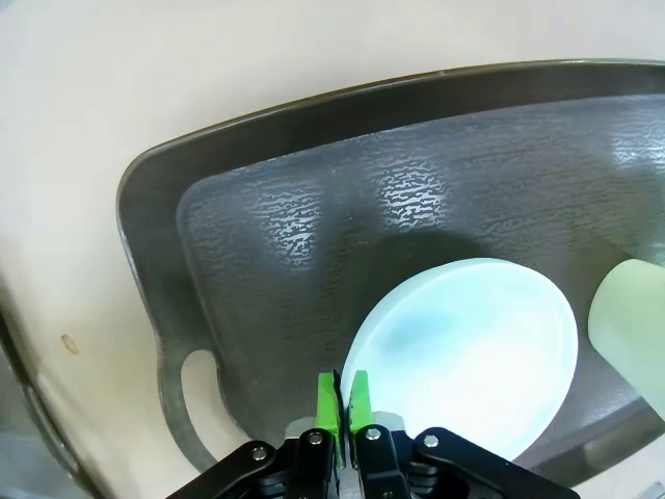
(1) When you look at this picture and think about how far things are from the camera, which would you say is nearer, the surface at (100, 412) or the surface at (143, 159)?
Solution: The surface at (143, 159)
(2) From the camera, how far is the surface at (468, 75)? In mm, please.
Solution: Roughly 139mm
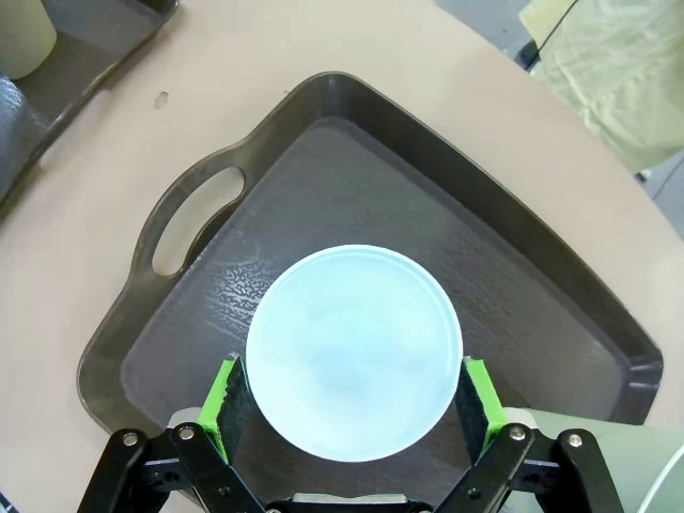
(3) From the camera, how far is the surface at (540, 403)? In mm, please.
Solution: Roughly 256mm
